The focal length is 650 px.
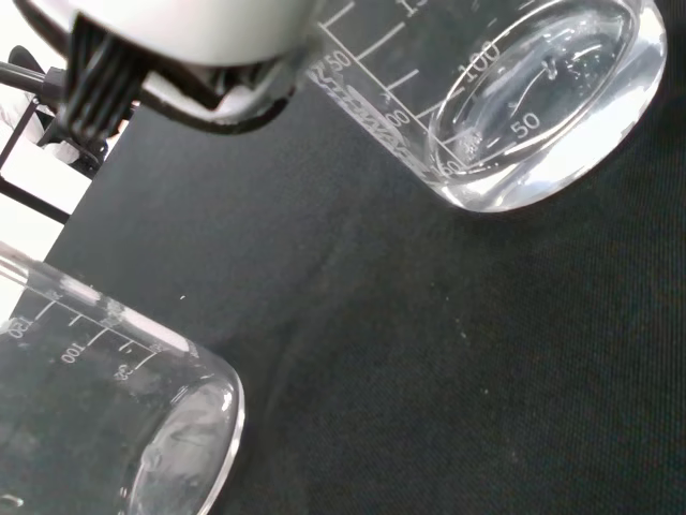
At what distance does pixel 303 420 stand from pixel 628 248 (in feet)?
0.28

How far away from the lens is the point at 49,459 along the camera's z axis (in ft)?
0.51

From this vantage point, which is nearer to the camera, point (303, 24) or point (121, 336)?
point (303, 24)

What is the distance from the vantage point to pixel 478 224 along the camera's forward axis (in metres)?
0.16

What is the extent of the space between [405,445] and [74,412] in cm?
8.2

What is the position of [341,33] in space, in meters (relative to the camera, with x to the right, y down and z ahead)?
(-0.001, -0.042, 0.123)

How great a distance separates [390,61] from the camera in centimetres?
12.7

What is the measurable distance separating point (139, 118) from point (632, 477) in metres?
0.61

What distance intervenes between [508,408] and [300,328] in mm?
83

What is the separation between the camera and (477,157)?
0.458ft

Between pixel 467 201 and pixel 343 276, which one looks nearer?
pixel 467 201

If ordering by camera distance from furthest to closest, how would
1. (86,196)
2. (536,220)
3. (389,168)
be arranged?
(86,196), (389,168), (536,220)

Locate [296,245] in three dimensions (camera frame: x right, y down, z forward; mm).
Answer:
(-17, -5, 224)

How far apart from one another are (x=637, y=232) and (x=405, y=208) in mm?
74

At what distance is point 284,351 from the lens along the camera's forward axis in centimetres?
18.9

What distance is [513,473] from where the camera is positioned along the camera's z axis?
11.1cm

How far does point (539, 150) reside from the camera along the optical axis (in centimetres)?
13.5

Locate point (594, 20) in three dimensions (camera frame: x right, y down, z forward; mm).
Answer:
(47, -45, 126)

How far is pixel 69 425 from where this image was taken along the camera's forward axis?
0.16 m

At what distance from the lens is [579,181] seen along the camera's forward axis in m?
0.14

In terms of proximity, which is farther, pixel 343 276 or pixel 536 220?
pixel 343 276

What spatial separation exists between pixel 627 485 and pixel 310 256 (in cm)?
13.1

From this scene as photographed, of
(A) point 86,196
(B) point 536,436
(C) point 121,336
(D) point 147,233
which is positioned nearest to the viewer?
(B) point 536,436
